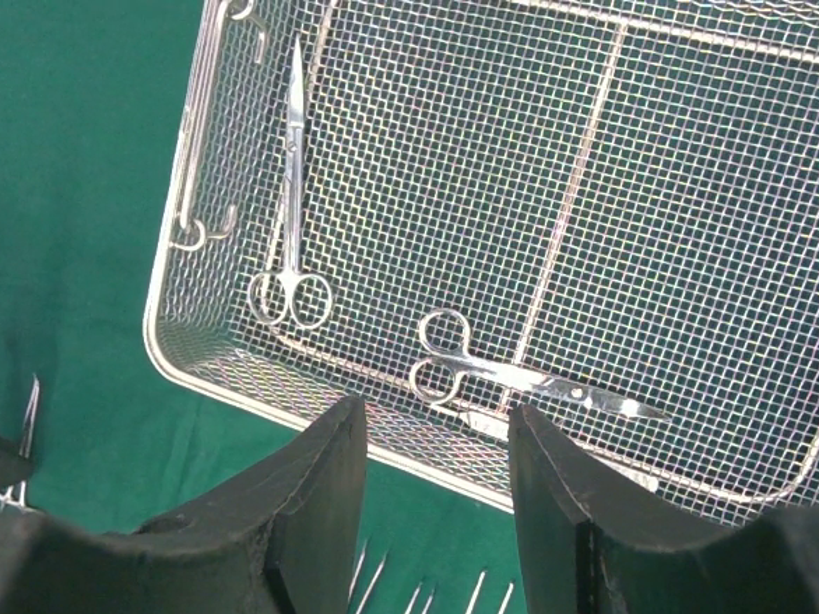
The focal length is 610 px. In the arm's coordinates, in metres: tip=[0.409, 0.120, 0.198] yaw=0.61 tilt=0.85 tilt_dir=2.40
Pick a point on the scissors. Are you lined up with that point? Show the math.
Scissors: at (291, 279)
Where the gripper would land if it went straight down: (519, 361)
Error right in the image ≈ -0.129 m
Error up in the image ≈ 0.045 m
Image right, in the arm's axes = (cos(yaw), sin(yaw)) = (cos(0.61), sin(0.61)) = (0.820, 0.573)
Image up, in the arm's axes = (-sin(yaw), cos(yaw)) = (-0.573, 0.820)
Move = error right × image right + error up × image up = -0.129 × (0.820, 0.573) + 0.045 × (-0.573, 0.820) = (-0.132, -0.037) m
Goal = tip + move = (0.409, 0.120) + (-0.132, -0.037) = (0.277, 0.083) m
Length of the move = √((-0.132)² + (-0.037)²) = 0.137 m
Lined up (within 0.02 m)? 0.137 ≥ 0.02, so no
